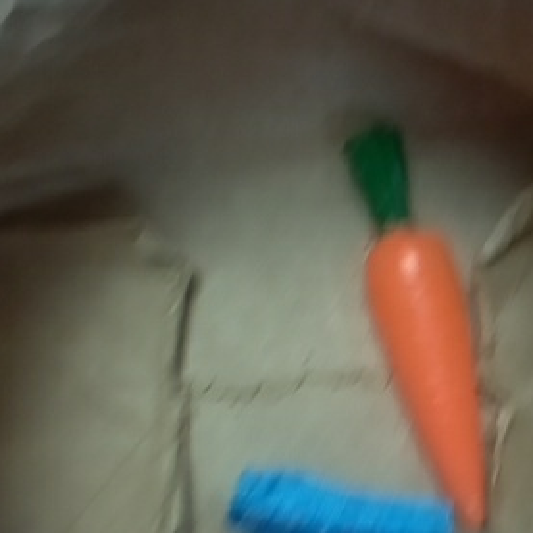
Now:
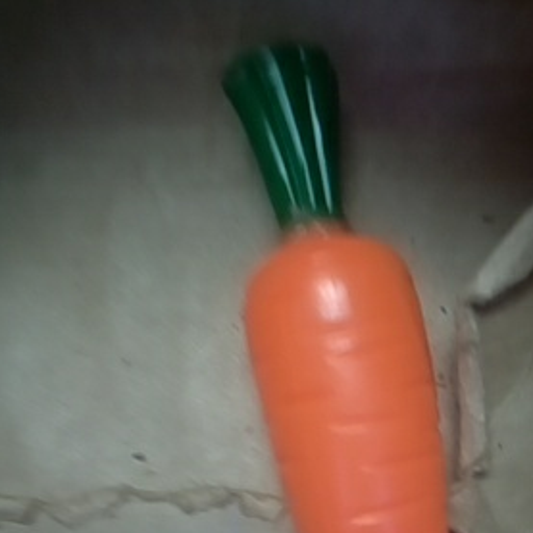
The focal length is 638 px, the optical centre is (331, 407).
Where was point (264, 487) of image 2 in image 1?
[376, 369]
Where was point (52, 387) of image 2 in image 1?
[258, 324]
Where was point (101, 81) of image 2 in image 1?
[262, 146]
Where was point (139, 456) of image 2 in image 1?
[309, 357]
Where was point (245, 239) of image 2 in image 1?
[353, 232]
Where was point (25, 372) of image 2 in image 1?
[242, 317]
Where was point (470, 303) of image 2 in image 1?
[478, 264]
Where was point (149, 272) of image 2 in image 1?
[301, 255]
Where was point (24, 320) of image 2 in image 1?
[237, 288]
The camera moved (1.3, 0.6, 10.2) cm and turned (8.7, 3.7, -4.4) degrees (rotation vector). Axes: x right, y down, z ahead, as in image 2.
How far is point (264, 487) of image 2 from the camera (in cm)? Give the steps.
Match in image 1: (376, 369)
Lens distortion: small
Corrected for the turn = (376, 369) rotated by (-8.7, -3.7, 4.4) degrees = (334, 468)
Shift in x = 334 - 264 = 70 px
Pixels from centre = 334 - 331 = 3 px
Depth = (focal length × move right - pixels from centre × move ahead) / shift = (638 × 1.3 - 3 × 10.2) / 70 = (829.4 - 30.6) / 70 = 798.8 / 70 = 11.4 cm
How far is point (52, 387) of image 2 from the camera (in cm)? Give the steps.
Match in image 1: (258, 324)
Lens distortion: small
Corrected for the turn = (258, 324) rotated by (-8.7, -3.7, 4.4) degrees = (220, 414)
Shift in x = 220 - 52 = 168 px
Pixels from centre = 220 - 331 = -111 px
Depth = (focal length × move right - pixels from centre × move ahead) / shift = (638 × 1.3 - (-111) × 10.2) / 168 = (829.4 - (-1132.2)) / 168 = 1961.6 / 168 = 11.7 cm
